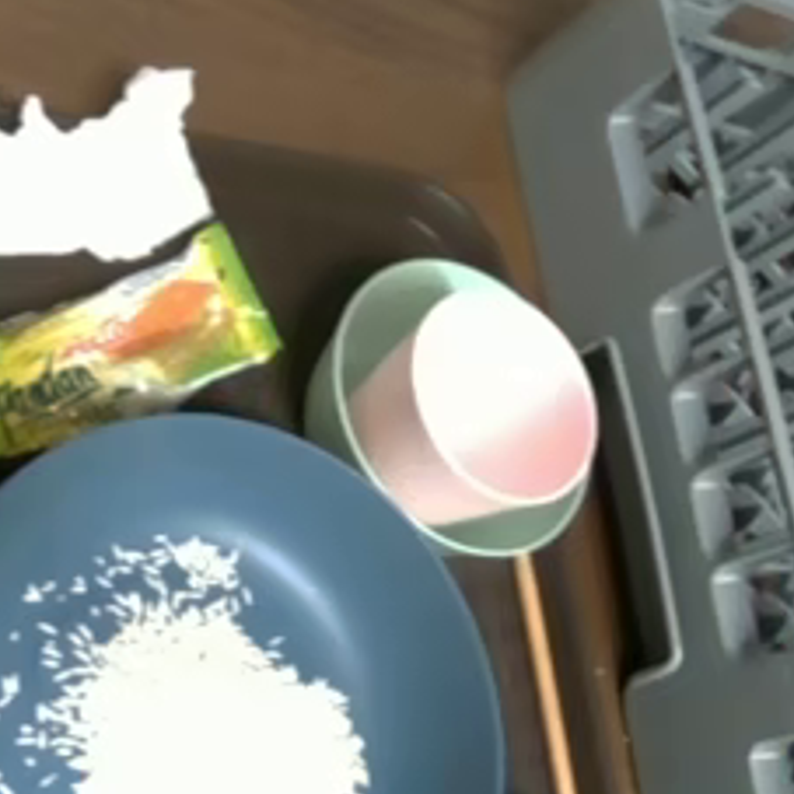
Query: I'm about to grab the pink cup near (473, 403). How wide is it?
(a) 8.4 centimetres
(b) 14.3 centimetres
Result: a
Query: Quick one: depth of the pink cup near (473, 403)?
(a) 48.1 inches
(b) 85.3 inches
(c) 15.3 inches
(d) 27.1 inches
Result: c
